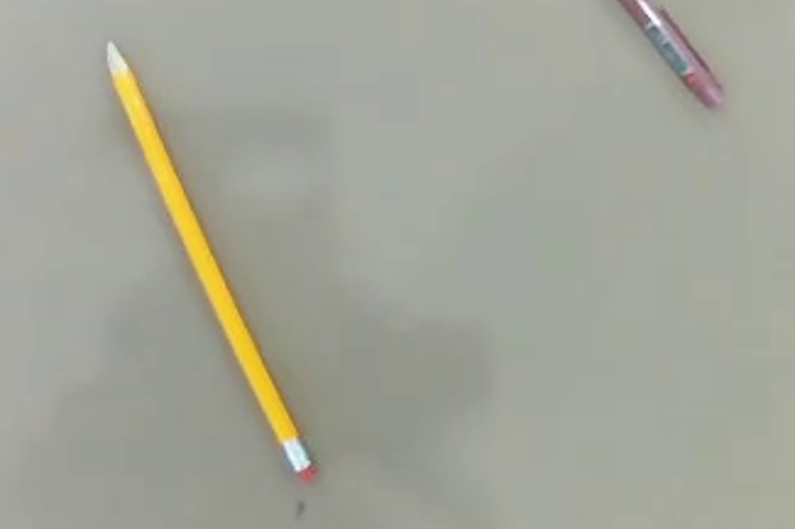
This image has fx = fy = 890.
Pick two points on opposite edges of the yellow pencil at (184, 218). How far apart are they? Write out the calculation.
Actual size ≈ 18.4 cm
Edges: (107, 49), (306, 481)
Apparent size = √((306 − 107)² + (481 − 49)²) = 476 px
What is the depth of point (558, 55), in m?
0.339
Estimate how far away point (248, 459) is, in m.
0.345
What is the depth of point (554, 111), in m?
0.342
